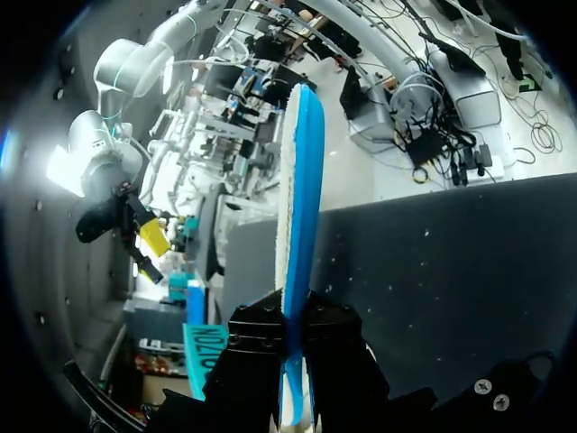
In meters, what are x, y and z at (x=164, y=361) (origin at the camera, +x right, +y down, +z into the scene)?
(-2.635, 2.739, 2.319)

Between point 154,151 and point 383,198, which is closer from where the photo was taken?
point 383,198

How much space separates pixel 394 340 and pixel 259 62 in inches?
199.64

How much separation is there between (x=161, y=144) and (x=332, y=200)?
1.339 metres

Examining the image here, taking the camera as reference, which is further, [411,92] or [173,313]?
[173,313]

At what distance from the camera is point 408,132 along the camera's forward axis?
27.90 inches

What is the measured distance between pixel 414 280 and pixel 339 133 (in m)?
1.503

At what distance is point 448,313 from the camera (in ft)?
0.358

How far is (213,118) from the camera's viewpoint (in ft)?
5.561

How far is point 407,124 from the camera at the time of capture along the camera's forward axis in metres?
0.659

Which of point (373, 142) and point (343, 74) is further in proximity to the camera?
point (343, 74)

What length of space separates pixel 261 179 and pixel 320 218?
224.2 cm

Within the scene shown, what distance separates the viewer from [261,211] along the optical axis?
148.0cm

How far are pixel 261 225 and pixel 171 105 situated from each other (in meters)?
6.271

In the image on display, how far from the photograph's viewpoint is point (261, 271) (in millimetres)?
411

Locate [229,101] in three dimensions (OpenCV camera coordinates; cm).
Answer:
(-83.8, -151.2, 190.0)

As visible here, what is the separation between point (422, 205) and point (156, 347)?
441.0cm

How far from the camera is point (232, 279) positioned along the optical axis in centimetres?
58.6

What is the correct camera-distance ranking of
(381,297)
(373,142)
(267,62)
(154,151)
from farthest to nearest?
(267,62), (154,151), (373,142), (381,297)

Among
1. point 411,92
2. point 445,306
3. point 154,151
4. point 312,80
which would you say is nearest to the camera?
point 445,306

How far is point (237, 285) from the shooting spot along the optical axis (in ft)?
1.739

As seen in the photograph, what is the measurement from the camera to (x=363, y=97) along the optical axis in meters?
0.788

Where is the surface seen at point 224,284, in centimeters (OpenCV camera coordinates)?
(-27.4, 23.2, 66.1)
